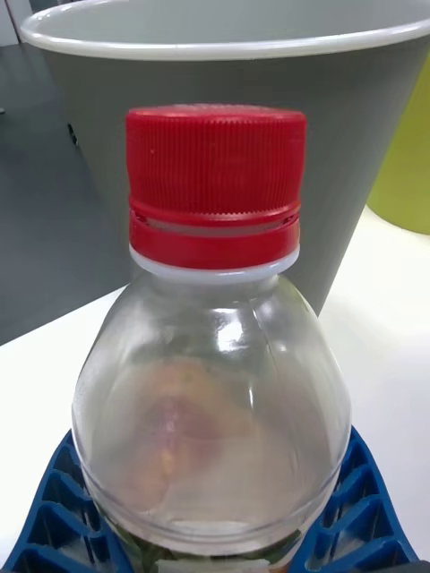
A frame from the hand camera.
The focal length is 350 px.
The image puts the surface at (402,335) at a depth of 31 centimetres.
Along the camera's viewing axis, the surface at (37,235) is 181 centimetres out.
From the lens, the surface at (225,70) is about 11 centimetres away.
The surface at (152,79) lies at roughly 12 centimetres from the camera.
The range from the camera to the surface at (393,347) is 30 centimetres.
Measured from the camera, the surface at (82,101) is 15 centimetres away.
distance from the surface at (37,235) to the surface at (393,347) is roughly 187 centimetres
